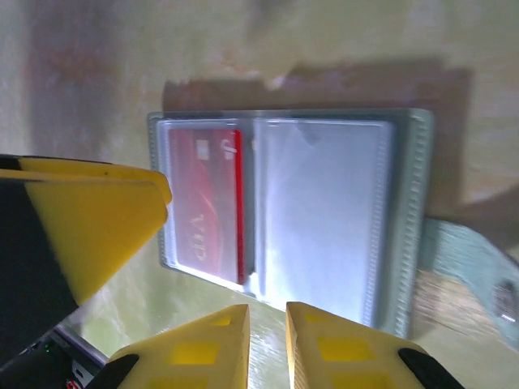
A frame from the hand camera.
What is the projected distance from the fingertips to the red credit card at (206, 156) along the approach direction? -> 0.095 m
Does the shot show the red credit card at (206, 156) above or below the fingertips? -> above
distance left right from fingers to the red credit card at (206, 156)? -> left 0.032 m
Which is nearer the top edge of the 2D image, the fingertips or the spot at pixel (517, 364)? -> the fingertips
